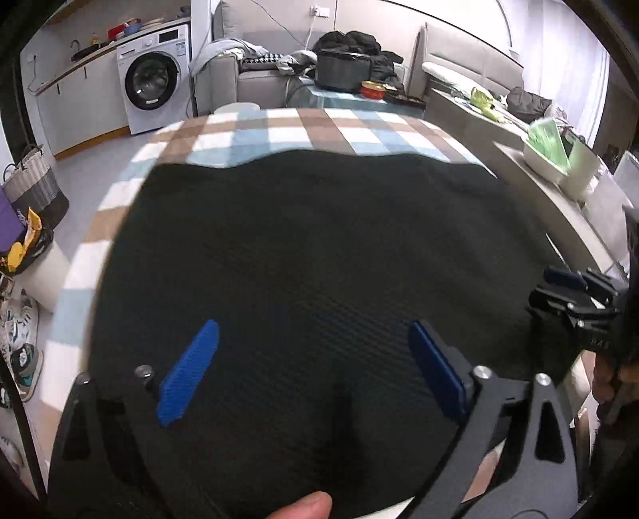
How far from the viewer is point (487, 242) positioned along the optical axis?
0.856 feet

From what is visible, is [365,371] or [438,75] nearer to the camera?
[365,371]

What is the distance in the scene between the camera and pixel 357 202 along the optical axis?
0.947ft

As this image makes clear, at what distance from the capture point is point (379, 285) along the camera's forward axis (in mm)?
207

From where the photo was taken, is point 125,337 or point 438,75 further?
point 438,75

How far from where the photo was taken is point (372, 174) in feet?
1.123

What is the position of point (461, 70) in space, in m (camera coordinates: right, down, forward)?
(2.013, -2.517, 2.208)

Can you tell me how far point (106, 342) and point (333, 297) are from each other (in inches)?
7.37

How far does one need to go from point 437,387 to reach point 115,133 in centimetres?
304.1

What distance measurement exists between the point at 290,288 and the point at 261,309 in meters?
0.030

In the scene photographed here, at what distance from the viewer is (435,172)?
0.357 m

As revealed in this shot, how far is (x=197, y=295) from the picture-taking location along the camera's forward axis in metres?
0.177

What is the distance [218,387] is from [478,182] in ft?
1.538

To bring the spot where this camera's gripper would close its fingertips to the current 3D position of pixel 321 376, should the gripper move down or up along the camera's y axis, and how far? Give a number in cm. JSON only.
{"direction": "down", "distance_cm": 4.3}

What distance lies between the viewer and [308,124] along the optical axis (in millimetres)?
513

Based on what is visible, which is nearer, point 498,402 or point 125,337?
point 498,402

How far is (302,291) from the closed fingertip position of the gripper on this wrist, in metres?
0.065

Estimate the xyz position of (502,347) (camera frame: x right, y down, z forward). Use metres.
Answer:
(0.178, 0.085, 0.172)

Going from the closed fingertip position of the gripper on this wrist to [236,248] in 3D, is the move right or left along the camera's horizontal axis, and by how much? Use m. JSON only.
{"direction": "left", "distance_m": 0.068}

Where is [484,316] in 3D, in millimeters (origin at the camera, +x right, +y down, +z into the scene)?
(163, 57, 191)

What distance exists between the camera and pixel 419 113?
1213mm

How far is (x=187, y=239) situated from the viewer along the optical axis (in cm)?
21.5

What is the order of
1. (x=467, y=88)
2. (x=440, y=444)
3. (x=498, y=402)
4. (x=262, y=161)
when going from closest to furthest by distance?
(x=498, y=402)
(x=440, y=444)
(x=262, y=161)
(x=467, y=88)

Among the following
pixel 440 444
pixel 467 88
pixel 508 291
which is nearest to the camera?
pixel 440 444

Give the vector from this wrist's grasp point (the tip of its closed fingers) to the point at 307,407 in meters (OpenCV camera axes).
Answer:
(-0.003, 0.058, 0.002)

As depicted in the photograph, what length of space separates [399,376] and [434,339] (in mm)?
76

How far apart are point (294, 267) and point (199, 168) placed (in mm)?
215
